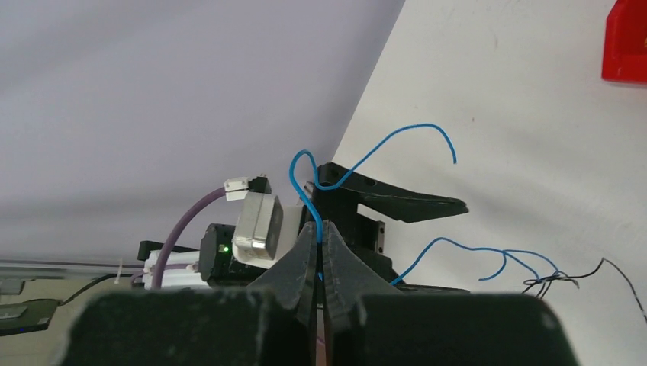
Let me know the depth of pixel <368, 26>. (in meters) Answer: 0.71 meters
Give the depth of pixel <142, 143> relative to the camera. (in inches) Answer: 25 inches
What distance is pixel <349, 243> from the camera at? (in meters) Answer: 0.29 meters
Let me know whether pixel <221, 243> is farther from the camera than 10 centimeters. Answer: yes
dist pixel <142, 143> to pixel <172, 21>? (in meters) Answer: 0.23 meters
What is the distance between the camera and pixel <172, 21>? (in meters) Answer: 0.56 meters
